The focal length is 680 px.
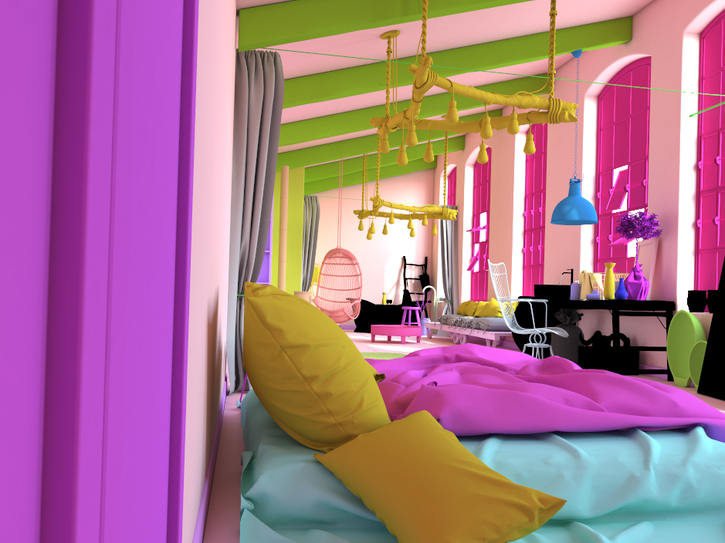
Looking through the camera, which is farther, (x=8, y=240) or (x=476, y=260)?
(x=476, y=260)

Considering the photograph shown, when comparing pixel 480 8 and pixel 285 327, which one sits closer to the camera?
pixel 285 327

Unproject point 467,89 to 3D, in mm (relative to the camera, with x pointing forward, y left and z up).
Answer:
(5467, -831, 1444)

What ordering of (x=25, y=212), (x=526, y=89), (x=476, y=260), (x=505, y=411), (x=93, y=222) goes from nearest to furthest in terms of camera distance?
(x=25, y=212)
(x=93, y=222)
(x=505, y=411)
(x=526, y=89)
(x=476, y=260)

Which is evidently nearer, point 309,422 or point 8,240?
point 8,240

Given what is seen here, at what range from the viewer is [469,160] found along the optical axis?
13.9m

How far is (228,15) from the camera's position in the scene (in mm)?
3402

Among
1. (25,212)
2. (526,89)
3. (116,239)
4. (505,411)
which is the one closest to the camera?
(25,212)

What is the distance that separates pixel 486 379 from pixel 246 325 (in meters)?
1.38

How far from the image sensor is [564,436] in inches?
109

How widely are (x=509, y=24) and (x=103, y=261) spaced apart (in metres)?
7.44

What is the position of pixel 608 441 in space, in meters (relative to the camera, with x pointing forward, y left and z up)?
(2.70, -0.97, -0.67)

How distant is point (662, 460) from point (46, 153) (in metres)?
2.56

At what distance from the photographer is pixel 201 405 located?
2048 millimetres

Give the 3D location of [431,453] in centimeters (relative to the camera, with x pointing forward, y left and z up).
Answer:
(209, -21, -56)

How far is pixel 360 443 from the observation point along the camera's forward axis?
2217mm

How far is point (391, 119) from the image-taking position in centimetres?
635

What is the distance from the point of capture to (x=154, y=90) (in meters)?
0.93

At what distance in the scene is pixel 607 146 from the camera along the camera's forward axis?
893 cm

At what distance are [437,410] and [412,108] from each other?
3506 millimetres

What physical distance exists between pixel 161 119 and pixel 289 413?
1.57m

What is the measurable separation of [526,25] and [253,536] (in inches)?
265

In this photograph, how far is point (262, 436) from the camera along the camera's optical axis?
8.64 feet
